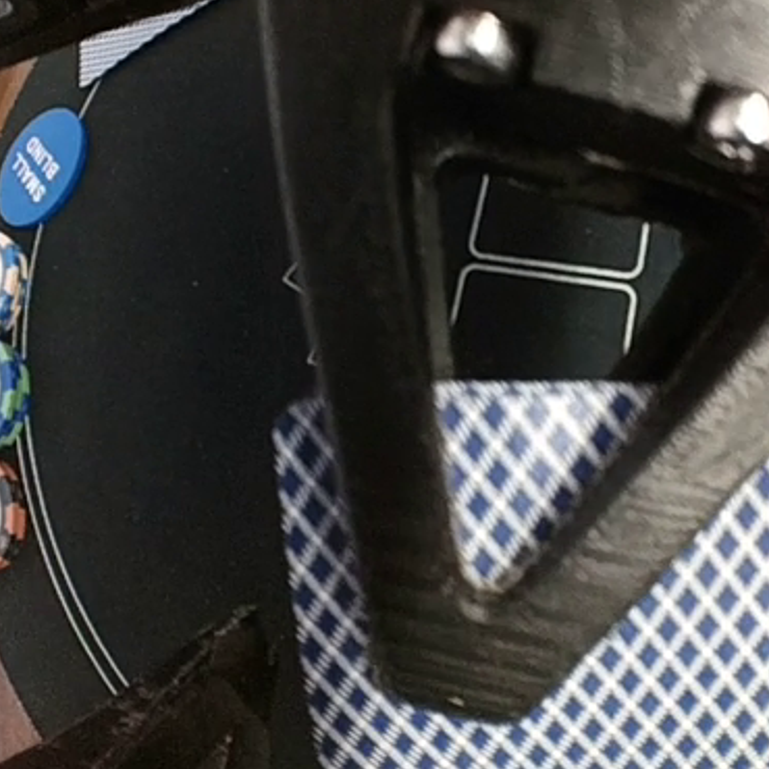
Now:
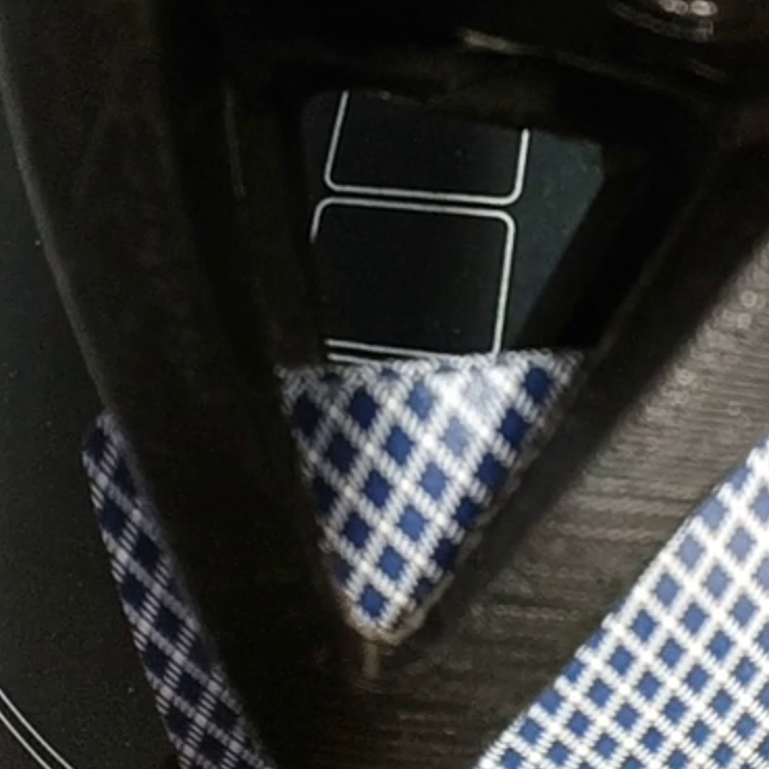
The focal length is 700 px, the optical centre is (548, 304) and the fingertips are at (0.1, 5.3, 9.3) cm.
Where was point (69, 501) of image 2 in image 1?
[208, 509]
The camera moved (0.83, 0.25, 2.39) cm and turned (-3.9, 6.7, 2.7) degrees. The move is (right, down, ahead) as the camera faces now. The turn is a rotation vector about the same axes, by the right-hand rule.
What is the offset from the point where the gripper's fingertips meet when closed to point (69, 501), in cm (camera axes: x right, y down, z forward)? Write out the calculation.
Match in image 1: (208, 509)
Lens distortion: too large to triangulate
Estimated depth ≈ 14.1 cm
Right of the camera ≈ -11.9 cm
Down from the camera ≈ 4.9 cm
Offset = (right, down, depth) − fingertips = (-11.9, 4.9, 14.1) − (0.1, 5.3, 9.3) = (-12.0, -0.4, 4.8) cm
Is that point where the fingertips would close? no
